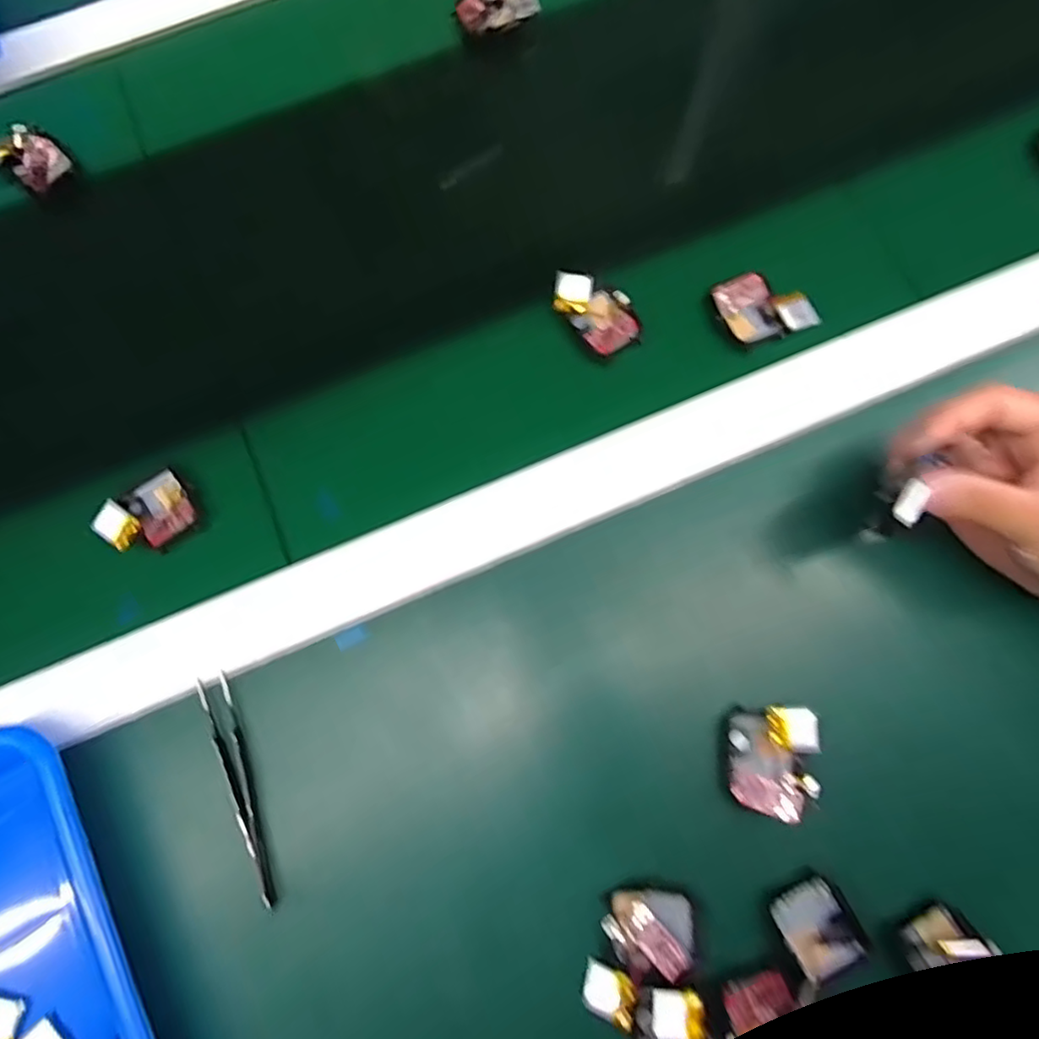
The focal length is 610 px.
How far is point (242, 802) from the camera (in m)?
0.304
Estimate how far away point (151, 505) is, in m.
0.334
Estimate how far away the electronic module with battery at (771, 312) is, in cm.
36.9
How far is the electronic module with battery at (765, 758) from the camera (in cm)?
30.3
